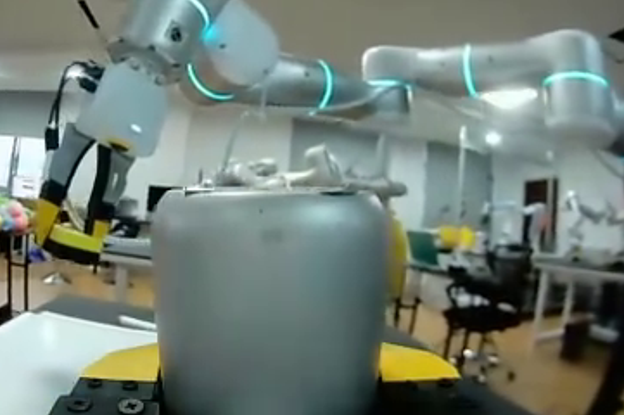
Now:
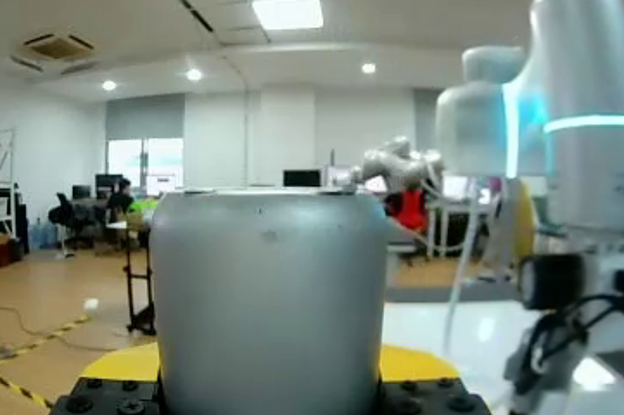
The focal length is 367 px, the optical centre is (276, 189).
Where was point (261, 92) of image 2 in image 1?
hidden
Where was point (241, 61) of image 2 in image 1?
hidden
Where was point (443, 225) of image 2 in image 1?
hidden
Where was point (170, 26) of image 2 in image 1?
[57, 16]
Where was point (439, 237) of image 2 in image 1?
hidden
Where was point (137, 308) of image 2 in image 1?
out of view
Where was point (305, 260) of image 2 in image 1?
moved
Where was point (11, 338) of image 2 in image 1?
out of view
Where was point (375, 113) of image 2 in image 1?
[251, 136]
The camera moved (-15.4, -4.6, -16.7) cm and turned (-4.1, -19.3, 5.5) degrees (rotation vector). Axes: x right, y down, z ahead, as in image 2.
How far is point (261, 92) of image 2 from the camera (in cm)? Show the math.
In image 1: hidden, so can't triangulate
Depth by eye ≈ 500.6 cm
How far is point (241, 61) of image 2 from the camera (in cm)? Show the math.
In image 1: hidden, so can't triangulate
Depth by eye ≈ 427.1 cm
